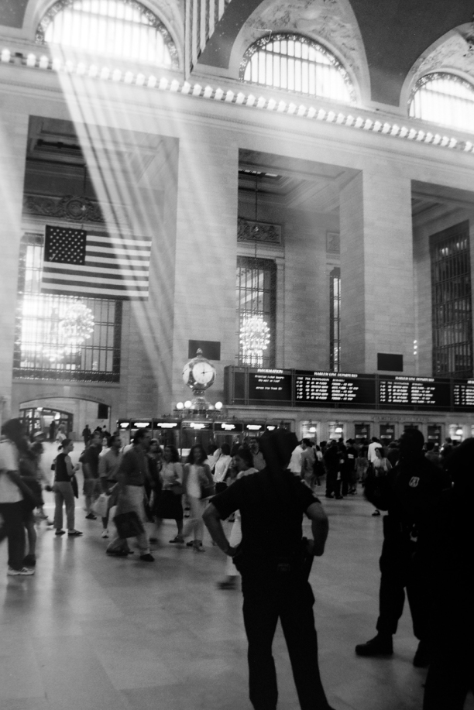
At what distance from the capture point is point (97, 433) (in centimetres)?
1624

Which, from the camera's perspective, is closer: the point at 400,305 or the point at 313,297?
the point at 400,305

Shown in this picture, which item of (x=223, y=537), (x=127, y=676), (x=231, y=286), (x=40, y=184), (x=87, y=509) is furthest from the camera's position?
(x=40, y=184)

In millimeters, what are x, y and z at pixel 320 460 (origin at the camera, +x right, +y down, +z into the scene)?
(2152, 2712, 18349)

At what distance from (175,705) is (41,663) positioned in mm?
1032

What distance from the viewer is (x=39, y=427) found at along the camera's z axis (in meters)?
44.9

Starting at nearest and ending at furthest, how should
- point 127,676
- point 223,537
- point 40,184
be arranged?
point 223,537 < point 127,676 < point 40,184

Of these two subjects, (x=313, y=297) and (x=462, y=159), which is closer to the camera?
(x=462, y=159)

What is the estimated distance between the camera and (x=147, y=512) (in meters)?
10.3

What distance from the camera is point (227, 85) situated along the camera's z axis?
73.8 feet

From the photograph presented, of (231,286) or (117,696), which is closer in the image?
(117,696)

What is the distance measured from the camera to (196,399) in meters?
20.0

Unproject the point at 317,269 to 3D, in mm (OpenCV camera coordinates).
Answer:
(3630, -3863, 31842)

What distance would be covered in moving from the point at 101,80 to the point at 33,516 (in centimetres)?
1724

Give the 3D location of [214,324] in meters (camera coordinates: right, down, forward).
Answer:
(-0.68, -0.93, 21.72)

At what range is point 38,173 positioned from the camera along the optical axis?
2861 cm

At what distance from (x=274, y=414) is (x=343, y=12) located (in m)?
13.8

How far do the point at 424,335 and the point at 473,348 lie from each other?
365 cm

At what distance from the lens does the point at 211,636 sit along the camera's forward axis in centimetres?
497

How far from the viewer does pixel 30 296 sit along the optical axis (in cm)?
3094

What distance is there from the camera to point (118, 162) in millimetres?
27055

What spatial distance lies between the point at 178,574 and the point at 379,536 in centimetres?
392

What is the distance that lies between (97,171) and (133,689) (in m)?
26.1
